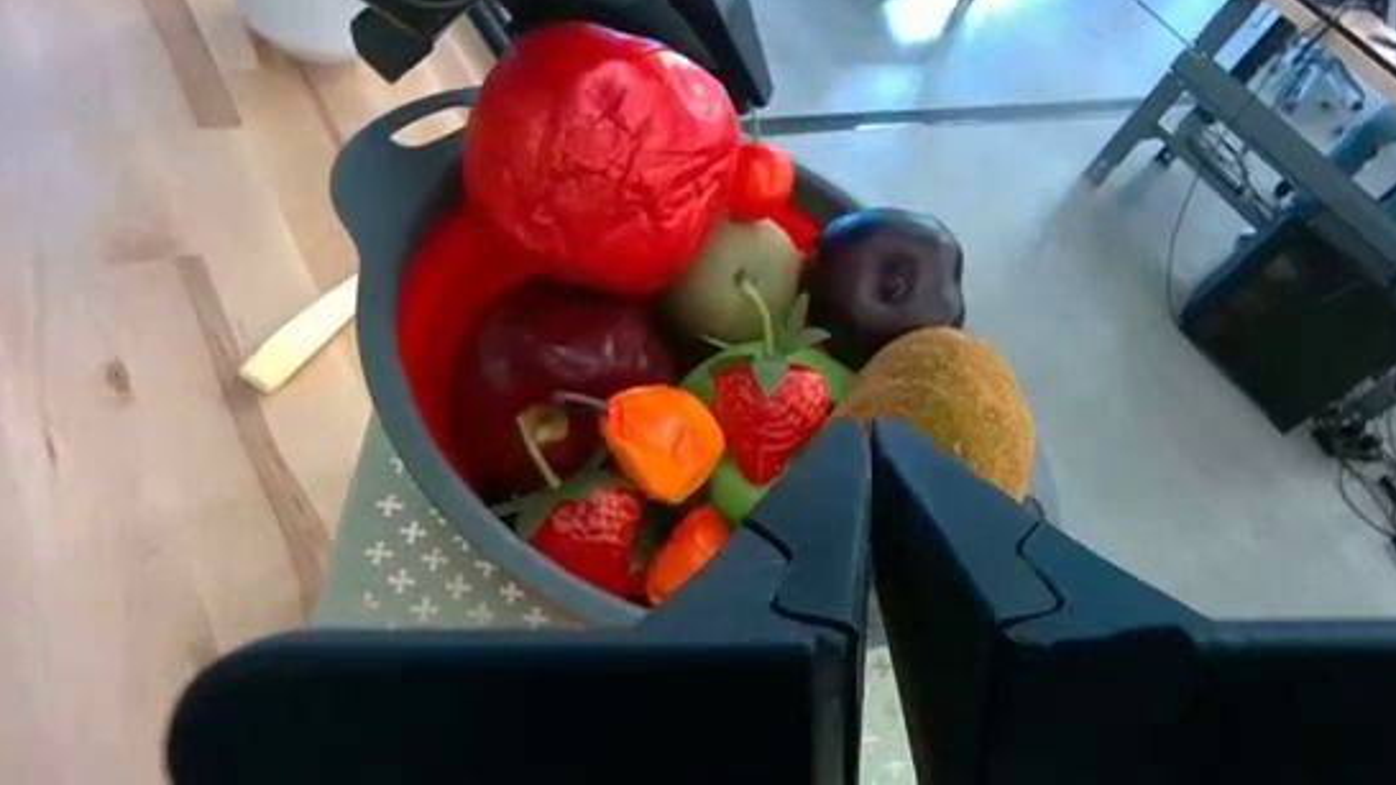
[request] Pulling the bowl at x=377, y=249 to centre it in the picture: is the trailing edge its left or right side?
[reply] left
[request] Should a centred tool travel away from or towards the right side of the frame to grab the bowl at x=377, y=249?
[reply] away from
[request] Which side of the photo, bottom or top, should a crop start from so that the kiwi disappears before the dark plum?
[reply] bottom
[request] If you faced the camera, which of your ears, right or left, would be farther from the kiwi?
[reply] right
